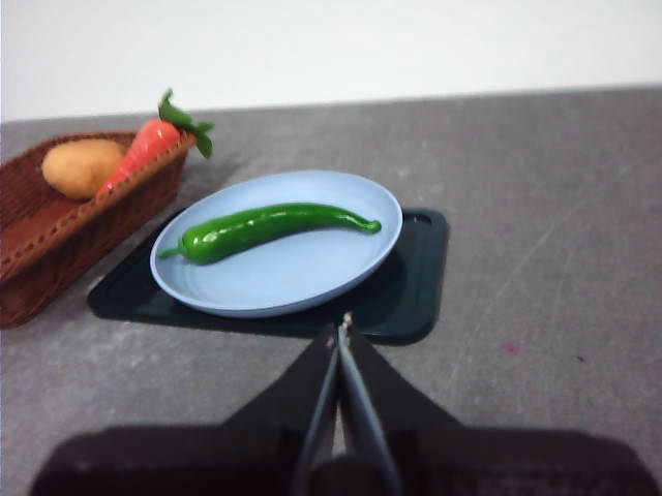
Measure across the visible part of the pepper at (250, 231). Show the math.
True size ≈ 14.3 cm
Opposite edges: (177, 245), (354, 213)
Size in the image = √((354 - 177)² + (245 - 213)²) = 180 px
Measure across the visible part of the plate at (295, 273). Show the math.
True size ≈ 19.0 cm
Opposite edges: (153, 275), (401, 213)
Size in the image = √((401 - 153)² + (275 - 213)²) = 256 px
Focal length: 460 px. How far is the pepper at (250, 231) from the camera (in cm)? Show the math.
Distance from the camera = focal length × true size / size in the image = 460 × 14.3 / 180 = 36.5 cm
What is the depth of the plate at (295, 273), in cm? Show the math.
Distance from the camera = focal length × true size / size in the image = 460 × 19.0 / 256 = 34.1 cm
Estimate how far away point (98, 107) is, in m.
0.837
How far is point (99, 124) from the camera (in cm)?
79.4
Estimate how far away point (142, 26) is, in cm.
73.8
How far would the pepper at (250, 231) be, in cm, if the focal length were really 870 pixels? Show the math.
Distance from the camera = focal length × true size / size in the image = 870 × 14.3 / 180 = 69.1 cm
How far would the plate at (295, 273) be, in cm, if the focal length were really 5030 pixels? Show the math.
Distance from the camera = focal length × true size / size in the image = 5030 × 19.0 / 256 = 373.3 cm
